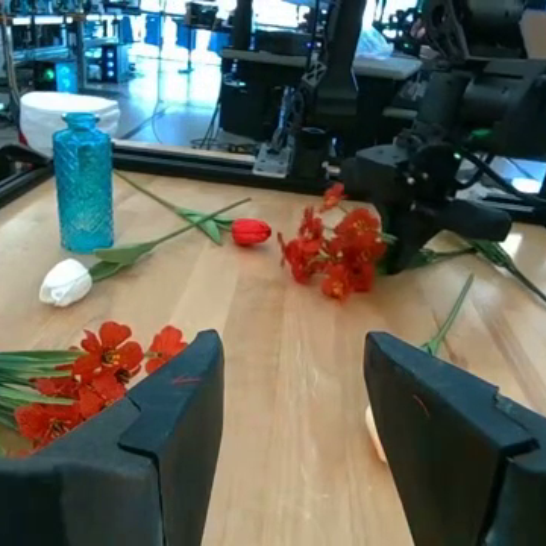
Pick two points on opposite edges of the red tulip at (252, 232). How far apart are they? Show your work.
Real span ≈ 4.3 cm
Edges: (232, 232), (270, 232)
Apparent span = 270 − 232 = 38 px
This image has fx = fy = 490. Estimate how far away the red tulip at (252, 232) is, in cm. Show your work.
Depth = focal length × real span ÷ apparent span = 490 × 4.3 ÷ 38 = 55.4 cm
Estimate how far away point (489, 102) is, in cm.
40.8
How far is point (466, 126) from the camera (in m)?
0.434
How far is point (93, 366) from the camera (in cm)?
25.4
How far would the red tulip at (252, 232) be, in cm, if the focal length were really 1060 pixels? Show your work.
Depth = focal length × real span ÷ apparent span = 1060 × 4.3 ÷ 38 = 119.9 cm
